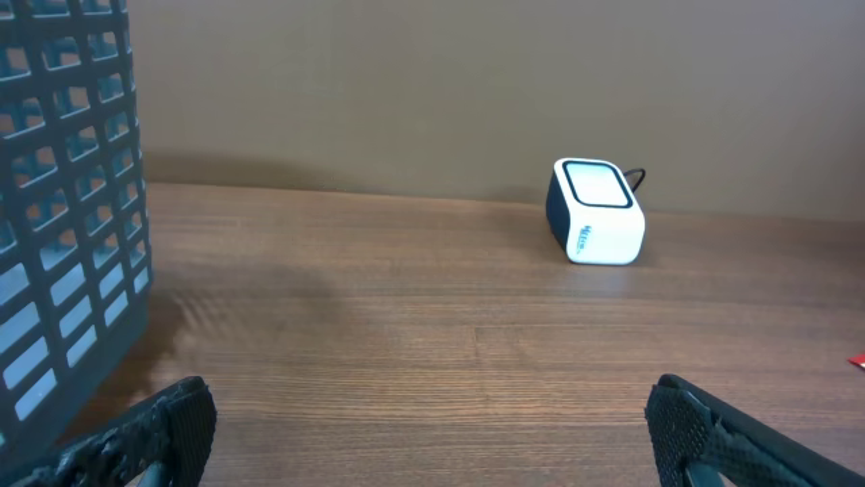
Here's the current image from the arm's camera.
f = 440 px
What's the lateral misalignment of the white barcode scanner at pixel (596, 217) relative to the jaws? 180 mm right
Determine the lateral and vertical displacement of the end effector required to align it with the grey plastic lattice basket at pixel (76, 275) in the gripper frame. 199 mm left, 50 mm down
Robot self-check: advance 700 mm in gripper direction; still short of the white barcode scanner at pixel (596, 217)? no
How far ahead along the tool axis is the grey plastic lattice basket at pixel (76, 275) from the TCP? about 139 mm
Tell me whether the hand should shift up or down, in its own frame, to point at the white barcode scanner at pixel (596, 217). down
